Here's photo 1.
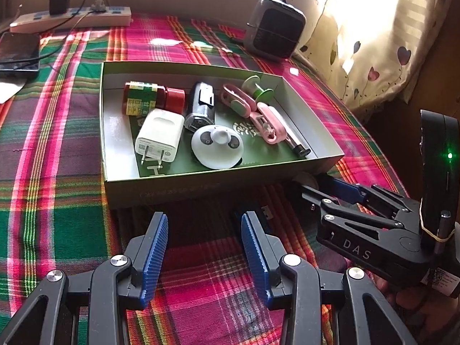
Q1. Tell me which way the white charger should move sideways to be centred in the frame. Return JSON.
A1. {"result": "right"}

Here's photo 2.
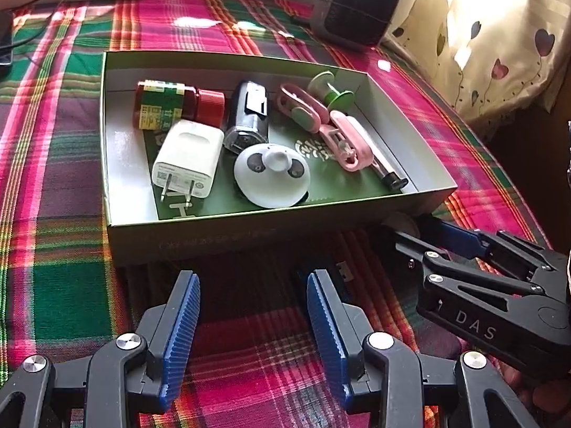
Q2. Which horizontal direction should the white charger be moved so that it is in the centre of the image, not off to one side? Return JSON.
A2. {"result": "right"}

